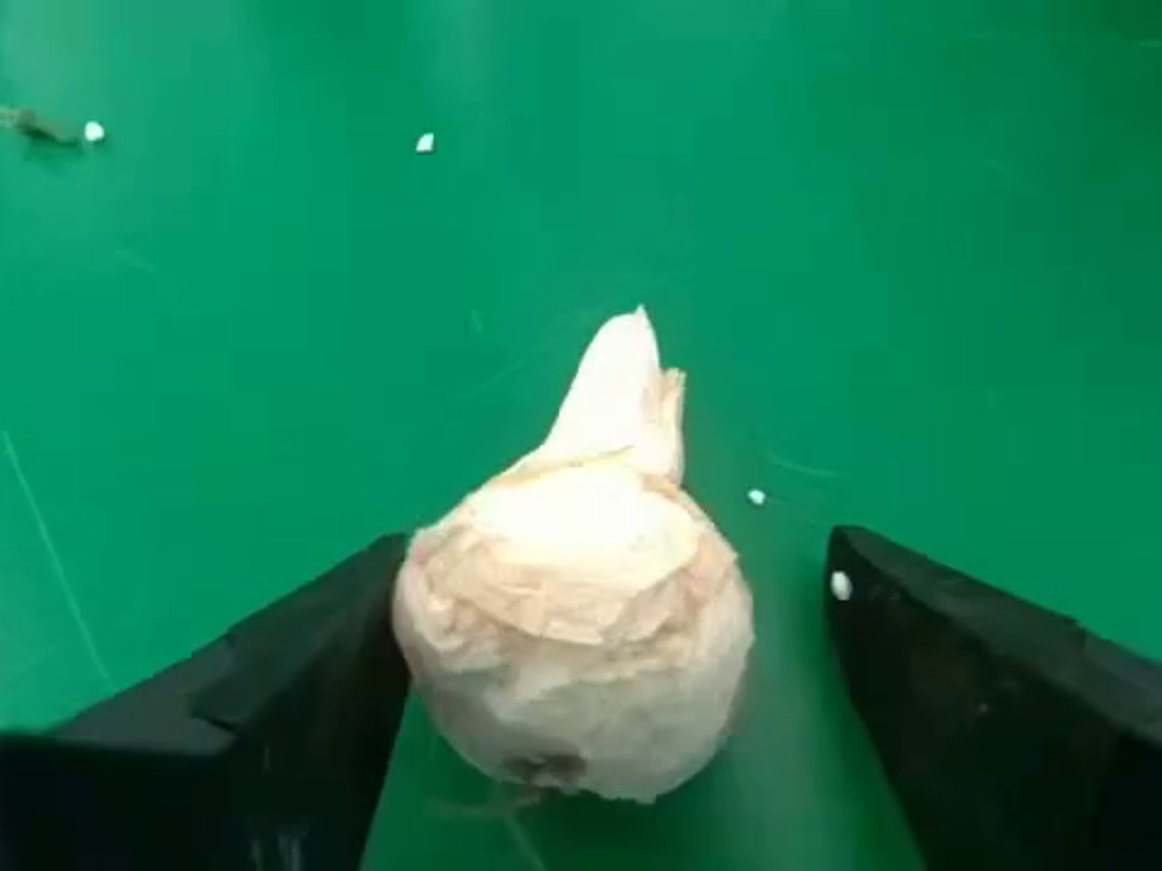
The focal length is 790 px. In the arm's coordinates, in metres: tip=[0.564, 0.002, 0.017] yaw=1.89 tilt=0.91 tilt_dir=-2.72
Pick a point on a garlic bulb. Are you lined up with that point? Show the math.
Garlic bulb: at (574, 630)
Going straight down, the gripper lands at: (615, 568)
Error right in the picture ~ -0.004 m
Error up in the picture ~ -0.015 m
Picture right, in the arm's axes = (cos(yaw), sin(yaw)) = (cos(1.89), sin(1.89)) = (-0.314, 0.949)
Picture up, in the arm's axes = (-sin(yaw), cos(yaw)) = (-0.949, -0.314)
Move = error right * picture right + error up * picture up = -0.004 * (-0.314, 0.949) + (-0.015) * (-0.949, -0.314) = (0.015, 0.001) m
Target = tip + move = (0.564, 0.002) + (0.015, 0.001) = (0.579, 0.003) m
Length of the move = sqrt(0.015**2 + 0.001**2) = 0.015 m
Lined up (within 0.02 m)? 0.015 < 0.02, so yes
